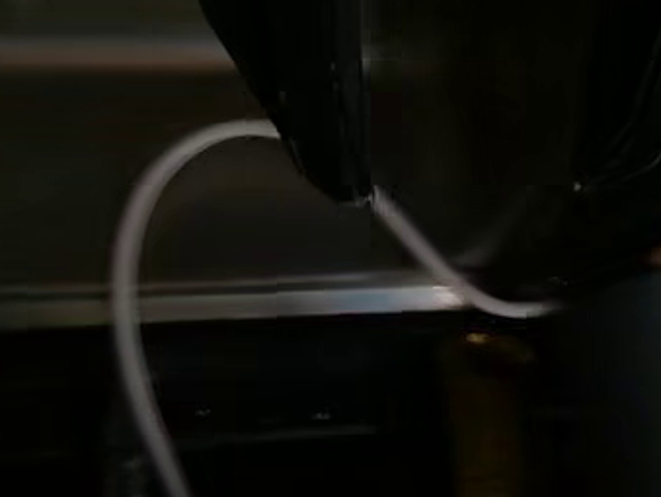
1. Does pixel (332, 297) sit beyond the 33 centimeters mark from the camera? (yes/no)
yes
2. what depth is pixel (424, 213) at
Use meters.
0.536
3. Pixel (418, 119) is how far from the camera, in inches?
21.9
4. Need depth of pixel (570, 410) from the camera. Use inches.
19.8
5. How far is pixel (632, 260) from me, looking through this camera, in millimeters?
460
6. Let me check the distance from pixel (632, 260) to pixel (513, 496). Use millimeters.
215
